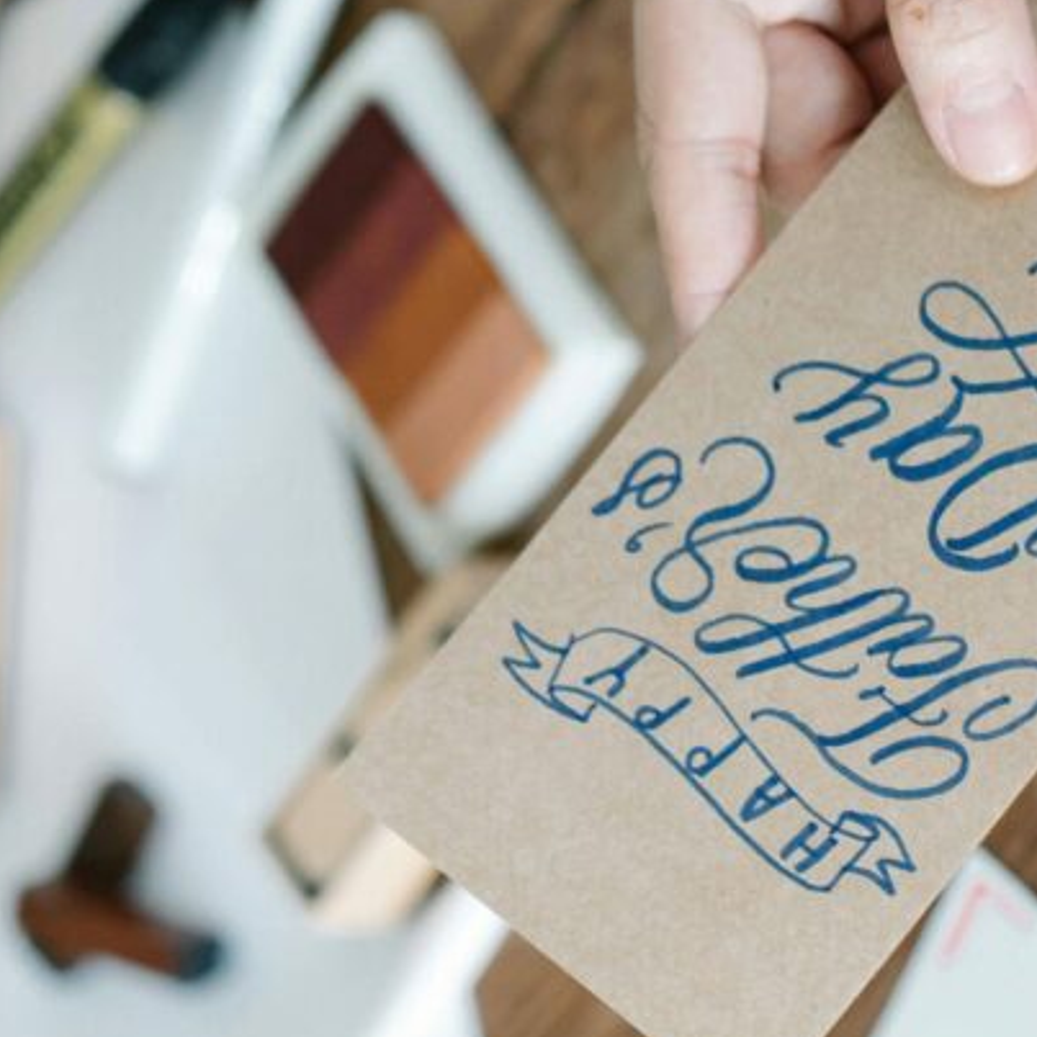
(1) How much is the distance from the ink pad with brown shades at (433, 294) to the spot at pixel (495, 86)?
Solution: I get 1.7 inches.
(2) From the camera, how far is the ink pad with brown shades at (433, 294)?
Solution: About 15.7 inches.
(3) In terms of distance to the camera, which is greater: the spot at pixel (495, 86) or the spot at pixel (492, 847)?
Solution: The spot at pixel (495, 86).
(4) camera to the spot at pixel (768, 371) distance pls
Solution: 11.2 inches.
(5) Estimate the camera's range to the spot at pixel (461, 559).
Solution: The camera is 16.1 inches from the spot at pixel (461, 559).
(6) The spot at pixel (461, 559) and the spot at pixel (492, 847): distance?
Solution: The distance is about 5.3 inches.
